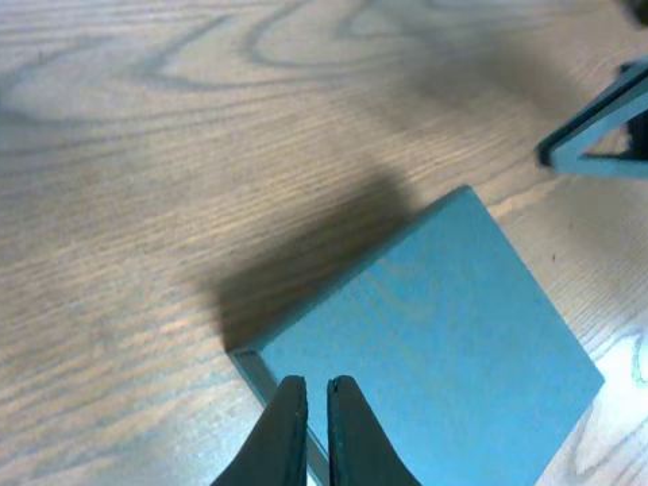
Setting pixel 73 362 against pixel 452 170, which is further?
pixel 452 170

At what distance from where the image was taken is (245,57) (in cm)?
38.6

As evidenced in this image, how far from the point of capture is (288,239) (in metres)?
0.353

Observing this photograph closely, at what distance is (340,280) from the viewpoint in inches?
10.78

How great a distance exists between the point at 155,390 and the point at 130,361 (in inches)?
1.02

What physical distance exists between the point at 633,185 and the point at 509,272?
13.70 inches

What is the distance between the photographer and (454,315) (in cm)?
29.1

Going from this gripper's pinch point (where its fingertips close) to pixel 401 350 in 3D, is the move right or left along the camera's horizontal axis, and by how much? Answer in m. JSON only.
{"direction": "right", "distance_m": 0.049}

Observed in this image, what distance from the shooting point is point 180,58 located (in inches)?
14.29

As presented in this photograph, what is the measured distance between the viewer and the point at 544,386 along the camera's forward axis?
0.997 feet

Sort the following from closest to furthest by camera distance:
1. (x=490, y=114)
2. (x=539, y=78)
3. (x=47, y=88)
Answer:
(x=47, y=88)
(x=490, y=114)
(x=539, y=78)

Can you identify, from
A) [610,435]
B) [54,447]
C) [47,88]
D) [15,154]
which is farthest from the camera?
[610,435]

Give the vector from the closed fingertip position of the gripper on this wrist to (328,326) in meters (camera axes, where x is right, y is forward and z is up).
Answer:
(0.004, 0.162, -0.015)

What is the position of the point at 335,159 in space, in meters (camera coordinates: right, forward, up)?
(0.010, 0.391, 0.074)

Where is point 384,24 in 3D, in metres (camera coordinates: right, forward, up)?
(0.063, 0.461, 0.230)

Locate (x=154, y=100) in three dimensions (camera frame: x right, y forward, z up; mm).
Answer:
(-134, 344, 112)

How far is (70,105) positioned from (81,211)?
3.25 inches

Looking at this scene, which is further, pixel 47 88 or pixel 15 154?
pixel 47 88

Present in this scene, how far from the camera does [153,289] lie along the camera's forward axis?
306 millimetres

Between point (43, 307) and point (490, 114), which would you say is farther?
point (490, 114)

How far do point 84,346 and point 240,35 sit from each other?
0.942 ft

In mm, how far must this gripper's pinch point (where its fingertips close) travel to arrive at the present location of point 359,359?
169

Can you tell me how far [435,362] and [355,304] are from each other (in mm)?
64

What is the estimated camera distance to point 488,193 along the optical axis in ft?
1.474

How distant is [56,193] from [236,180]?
12.8 cm

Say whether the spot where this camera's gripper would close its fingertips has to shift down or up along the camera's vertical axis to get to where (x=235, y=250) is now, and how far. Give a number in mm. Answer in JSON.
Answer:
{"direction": "up", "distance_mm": 28}

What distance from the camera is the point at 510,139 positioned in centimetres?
48.5
